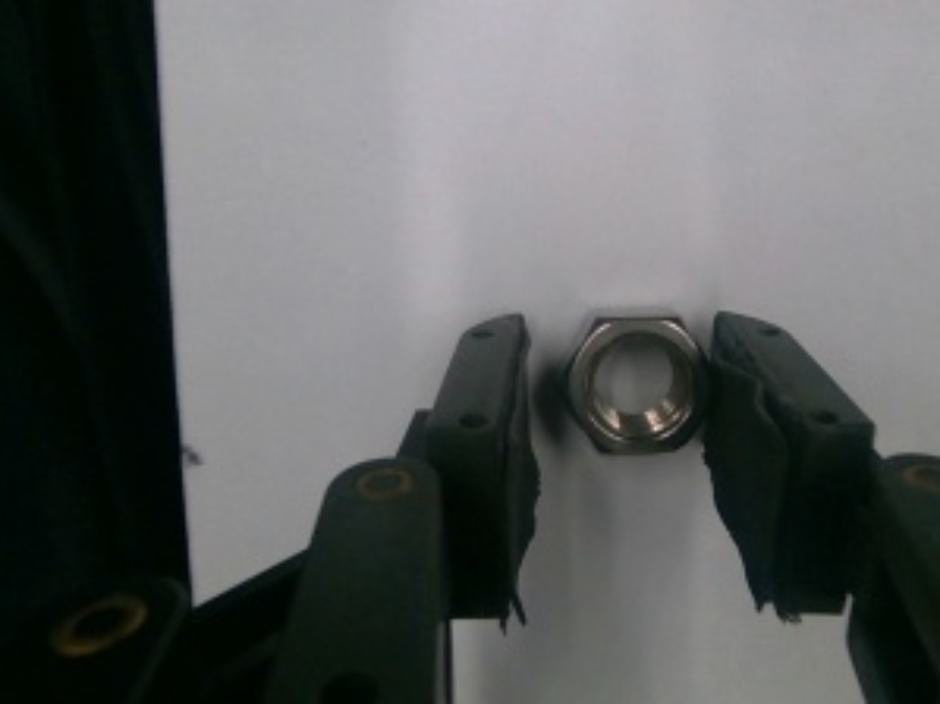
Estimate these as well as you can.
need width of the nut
0.018m
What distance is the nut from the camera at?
0.090m
